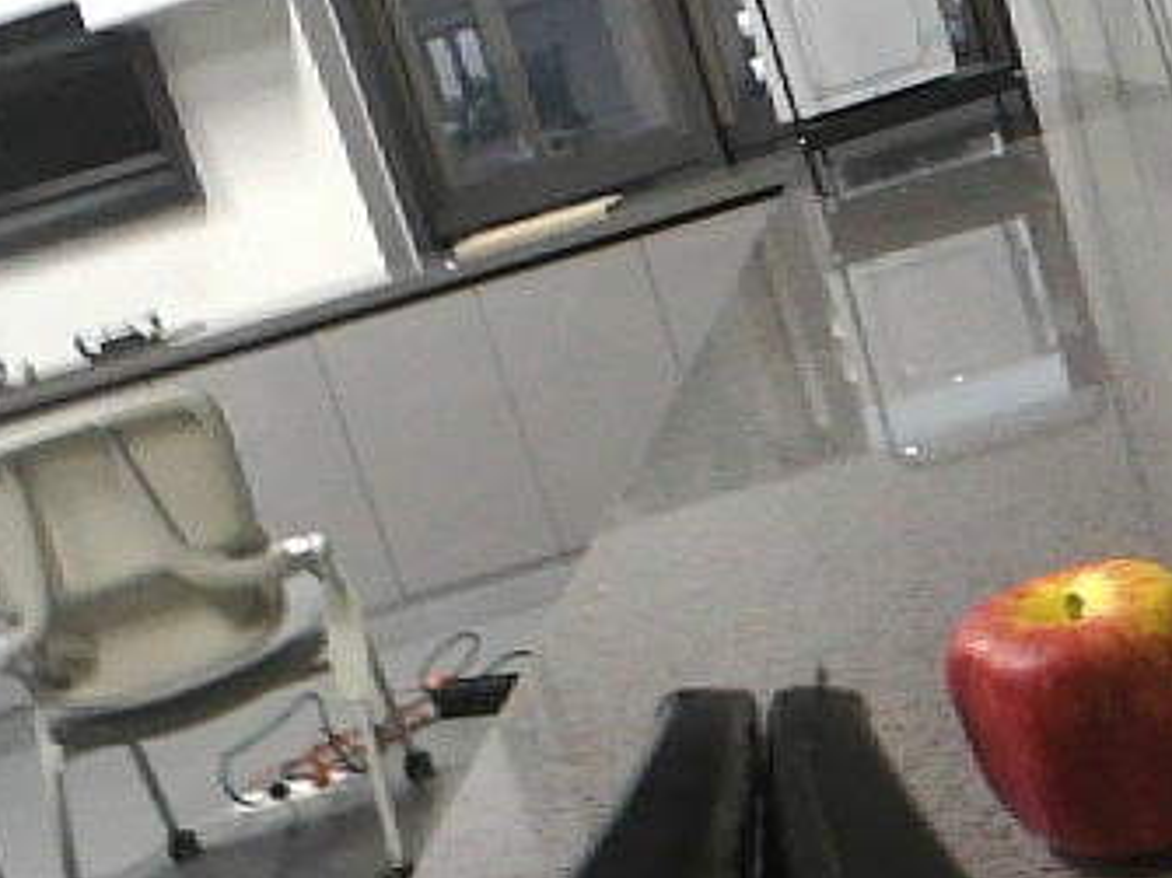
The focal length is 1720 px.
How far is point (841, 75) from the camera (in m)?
2.72
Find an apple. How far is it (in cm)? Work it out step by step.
Location: (1103, 708)
Endpoints: (1046, 574), (1166, 854)
Apparent size = sqrt((1166 - 1046)^2 + (854 - 574)^2) = 305 px
Actual size: about 7.4 cm
Distance = focal length * actual size / apparent size = 1720 * 7.4 / 305 = 41.7 cm
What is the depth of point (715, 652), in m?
0.69
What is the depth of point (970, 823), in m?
0.47
